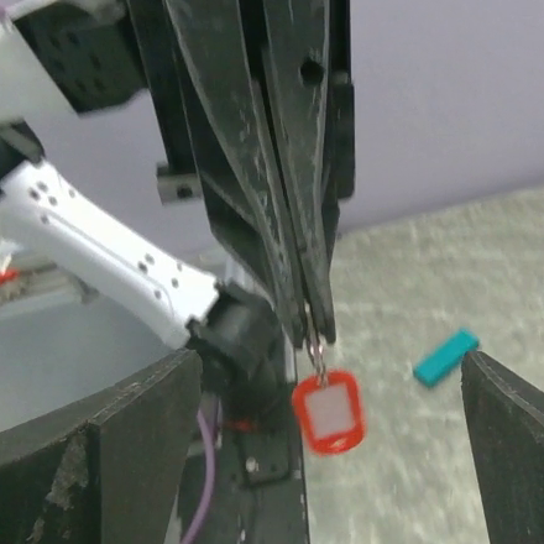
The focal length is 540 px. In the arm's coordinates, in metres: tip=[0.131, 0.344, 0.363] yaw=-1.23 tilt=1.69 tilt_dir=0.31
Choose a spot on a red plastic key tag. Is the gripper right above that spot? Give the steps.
Red plastic key tag: pixel (329, 413)
Going straight down, the gripper lands at: (349, 423)
Error right in the picture: about -0.007 m
Error up in the picture: about 0.002 m
Picture right, in the arm's axes = (cos(yaw), sin(yaw)) = (cos(-1.23), sin(-1.23)) = (0.334, -0.942)
Picture up, in the arm's axes = (-sin(yaw), cos(yaw)) = (0.942, 0.334)
Move = error right * picture right + error up * picture up = -0.007 * (0.334, -0.942) + 0.002 * (0.942, 0.334) = (0.000, 0.007) m
New position = tip + move = (0.131, 0.344) + (0.000, 0.007) = (0.131, 0.351) m
Distance to move = sqrt(0.000^2 + 0.007^2) = 0.007 m
Lined up (within 0.02 m)? 0.007 < 0.02, so yes
